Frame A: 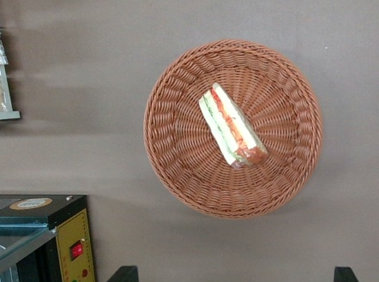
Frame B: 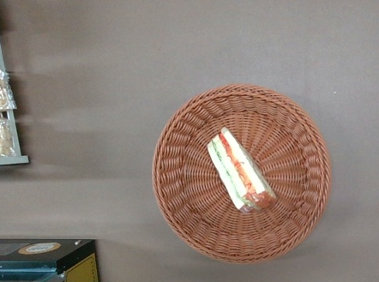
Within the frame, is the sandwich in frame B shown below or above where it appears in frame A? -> below
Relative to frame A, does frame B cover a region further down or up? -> up
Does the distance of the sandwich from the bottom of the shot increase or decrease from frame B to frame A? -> increase
